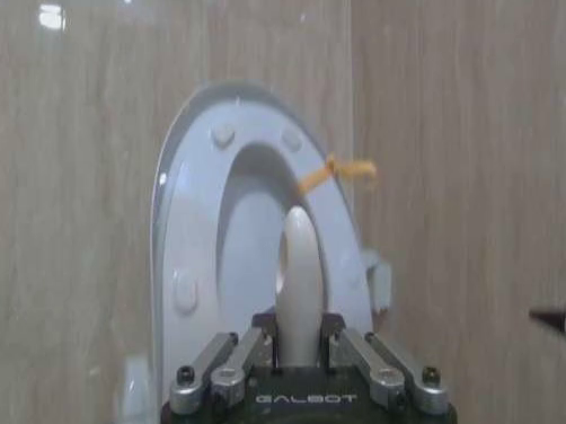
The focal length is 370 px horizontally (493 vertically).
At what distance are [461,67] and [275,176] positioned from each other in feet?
1.578

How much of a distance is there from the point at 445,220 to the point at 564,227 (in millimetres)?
244

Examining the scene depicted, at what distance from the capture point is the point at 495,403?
73.8cm

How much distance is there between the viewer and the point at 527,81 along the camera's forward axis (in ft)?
2.278

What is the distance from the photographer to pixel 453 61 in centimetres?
83.0

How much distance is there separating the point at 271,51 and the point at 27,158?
1.969ft

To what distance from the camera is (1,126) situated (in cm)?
66.9

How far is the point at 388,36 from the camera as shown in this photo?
100.4cm

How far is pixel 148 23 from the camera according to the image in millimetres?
822

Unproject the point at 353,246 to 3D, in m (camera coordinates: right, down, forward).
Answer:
(0.126, 0.047, 0.660)

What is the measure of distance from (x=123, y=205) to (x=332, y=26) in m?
0.713

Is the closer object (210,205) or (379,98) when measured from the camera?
(210,205)

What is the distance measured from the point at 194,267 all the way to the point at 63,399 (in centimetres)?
38.4

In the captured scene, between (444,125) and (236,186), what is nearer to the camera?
(236,186)

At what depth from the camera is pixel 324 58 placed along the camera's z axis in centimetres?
107.7

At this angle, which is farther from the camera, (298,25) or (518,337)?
(298,25)

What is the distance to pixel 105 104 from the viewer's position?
765 mm

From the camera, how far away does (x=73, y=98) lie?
28.92 inches

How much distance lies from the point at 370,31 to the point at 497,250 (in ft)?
1.928

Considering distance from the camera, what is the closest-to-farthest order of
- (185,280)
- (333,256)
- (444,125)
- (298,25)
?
(185,280), (333,256), (444,125), (298,25)

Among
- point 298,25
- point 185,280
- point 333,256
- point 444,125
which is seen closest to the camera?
point 185,280

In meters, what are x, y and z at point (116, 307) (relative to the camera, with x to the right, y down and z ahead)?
(-0.344, 0.148, 0.744)

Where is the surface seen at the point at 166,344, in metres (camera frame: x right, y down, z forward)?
(-0.156, 0.132, 0.481)
